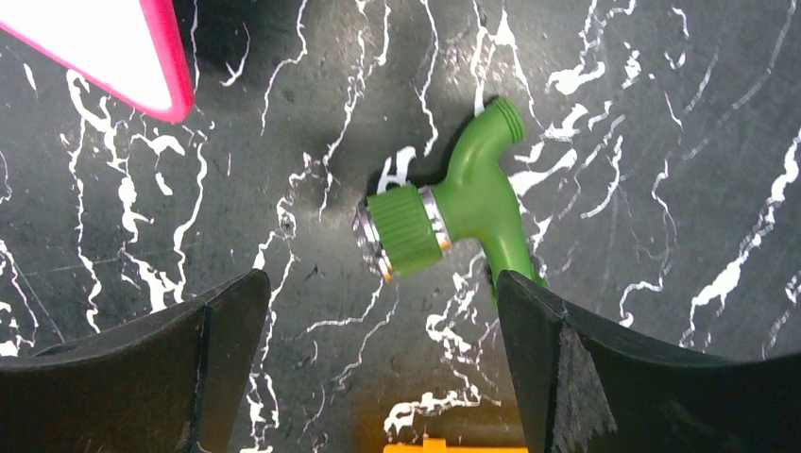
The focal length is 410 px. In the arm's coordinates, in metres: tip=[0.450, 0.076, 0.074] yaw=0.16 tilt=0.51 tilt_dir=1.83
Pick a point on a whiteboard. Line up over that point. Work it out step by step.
Whiteboard: at (104, 48)
Going straight down, the gripper lands at: (383, 257)
Error right in the picture ≈ -0.082 m
Error up in the picture ≈ 0.078 m
Picture right, in the arm's axes = (cos(yaw), sin(yaw)) = (cos(0.16), sin(0.16)) = (0.987, 0.159)
Picture up, in the arm's axes = (-sin(yaw), cos(yaw)) = (-0.159, 0.987)
Move = error right * picture right + error up * picture up = -0.082 * (0.987, 0.159) + 0.078 * (-0.159, 0.987) = (-0.093, 0.064) m
Target = tip + move = (0.450, 0.076) + (-0.093, 0.064) = (0.357, 0.140) m
Length of the move = sqrt((-0.093)^2 + 0.064^2) = 0.113 m
Lined up before moving (within 0.02 m)? 0.113 >= 0.02, so no
